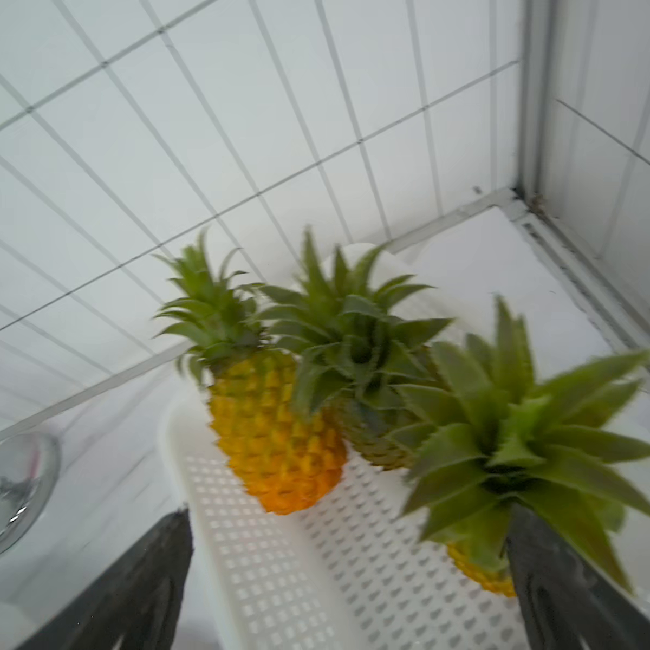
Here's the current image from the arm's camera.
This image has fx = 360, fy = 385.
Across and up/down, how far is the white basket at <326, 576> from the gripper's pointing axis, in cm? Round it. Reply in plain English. The in-plane displacement from the gripper axis to the white basket at <326, 576> amounts to 2 centimeters to the left and 24 centimeters down.
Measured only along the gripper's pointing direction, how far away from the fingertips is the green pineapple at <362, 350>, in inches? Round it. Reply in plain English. Counting only the direction the gripper points, the green pineapple at <362, 350> is ahead of the jaw tips by 5 inches.
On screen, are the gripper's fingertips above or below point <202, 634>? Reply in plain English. In the frame, the gripper's fingertips are above point <202, 634>.
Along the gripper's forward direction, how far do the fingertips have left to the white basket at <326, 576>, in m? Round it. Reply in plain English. Depth-wise, along the approach, the white basket at <326, 576> lies in front of the fingers by 0.13 meters.
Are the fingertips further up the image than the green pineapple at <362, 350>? No.
